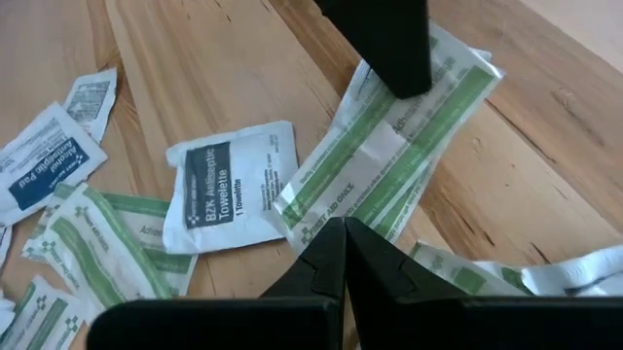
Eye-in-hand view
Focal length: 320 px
Weighing the white square packet at (x=237, y=165) against the green strip at (x=477, y=79) for camera distance, the nearer is the green strip.
From where the picture was taken, the green-and-white strip packet at (x=46, y=325) is about 12.2 cm away.
The white square packet at (x=237, y=165) has a width of 4.9 cm.
